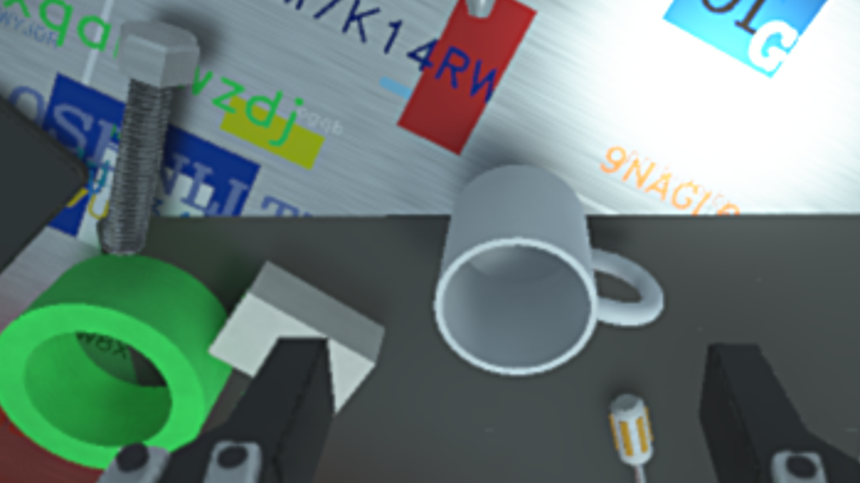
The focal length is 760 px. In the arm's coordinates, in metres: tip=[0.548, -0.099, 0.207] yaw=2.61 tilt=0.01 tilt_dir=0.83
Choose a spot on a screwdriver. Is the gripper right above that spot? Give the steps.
Screwdriver: at (634, 447)
Spot straight below the gripper: (523, 49)
Offset right in the image: about 0.068 m
Offset up in the image: about -0.229 m
Image right, in the arm's axes = (cos(yaw), sin(yaw)) = (cos(2.61), sin(2.61)) = (-0.862, 0.507)
Image up, in the arm's axes = (-sin(yaw), cos(yaw)) = (-0.507, -0.862)
Move = offset right * image right + offset up * image up = 0.068 * (-0.862, 0.507) + (-0.229) * (-0.507, -0.862) = (0.057, 0.232) m
Goal = tip + move = (0.548, -0.099) + (0.057, 0.232) = (0.605, 0.133) m
Distance to move = sqrt(0.057^2 + 0.232^2) = 0.239 m
Lined up (within 0.02 m)? 0.239 >= 0.02, so no
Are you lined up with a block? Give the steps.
Block: at (299, 314)
Spot straight below the gripper: (523, 49)
Offset right in the image: about -0.115 m
Offset up in the image: about -0.136 m
Image right, in the arm's axes = (cos(yaw), sin(yaw)) = (cos(2.61), sin(2.61)) = (-0.862, 0.507)
Image up, in the arm's axes = (-sin(yaw), cos(yaw)) = (-0.507, -0.862)
Move = offset right * image right + offset up * image up = -0.115 * (-0.862, 0.507) + (-0.136) * (-0.507, -0.862) = (0.168, 0.059) m
Goal = tip + move = (0.548, -0.099) + (0.168, 0.059) = (0.716, -0.040) m
Distance to move = sqrt(0.168^2 + 0.059^2) = 0.178 m
Lined up (within 0.02 m)? 0.178 >= 0.02, so no
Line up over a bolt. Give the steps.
Bolt: at (154, 80)
Spot straight below the gripper: (523, 49)
Offset right in the image: about -0.165 m
Offset up in the image: about -0.008 m
Image right, in the arm's axes = (cos(yaw), sin(yaw)) = (cos(2.61), sin(2.61)) = (-0.862, 0.507)
Image up, in the arm's axes = (-sin(yaw), cos(yaw)) = (-0.507, -0.862)
Move = offset right * image right + offset up * image up = -0.165 * (-0.862, 0.507) + (-0.008) * (-0.507, -0.862) = (0.146, -0.077) m
Goal = tip + move = (0.548, -0.099) + (0.146, -0.077) = (0.694, -0.176) m
Distance to move = sqrt(0.146^2 + (-0.077)^2) = 0.165 m
Lined up already (within 0.02 m)? 0.165 >= 0.02, so no
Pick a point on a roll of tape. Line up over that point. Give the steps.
Roll of tape: at (89, 395)
Spot straight below the gripper: (523, 49)
Offset right in the image: about -0.242 m
Offset up in the image: about -0.199 m
Image right, in the arm's axes = (cos(yaw), sin(yaw)) = (cos(2.61), sin(2.61)) = (-0.862, 0.507)
Image up, in the arm's axes = (-sin(yaw), cos(yaw)) = (-0.507, -0.862)
Move = offset right * image right + offset up * image up = -0.242 * (-0.862, 0.507) + (-0.199) * (-0.507, -0.862) = (0.309, 0.049) m
Goal = tip + move = (0.548, -0.099) + (0.309, 0.049) = (0.857, -0.050) m
Distance to move = sqrt(0.309^2 + 0.049^2) = 0.313 m
Lined up already (within 0.02 m)? 0.313 >= 0.02, so no
